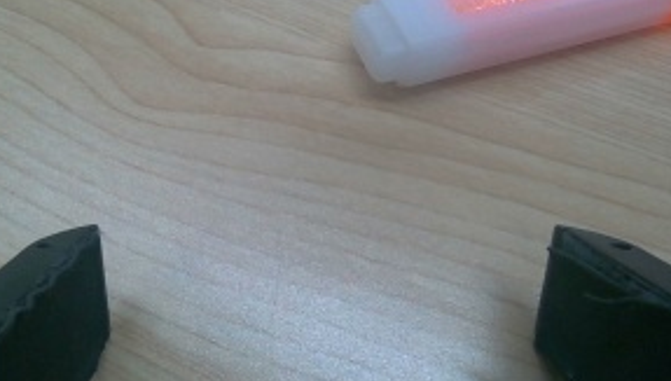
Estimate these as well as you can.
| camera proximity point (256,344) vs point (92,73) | point (256,344) |
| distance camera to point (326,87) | 13.2 cm |
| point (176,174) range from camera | 11.5 cm |
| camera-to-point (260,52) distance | 13.7 cm |
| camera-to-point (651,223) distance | 12.0 cm |
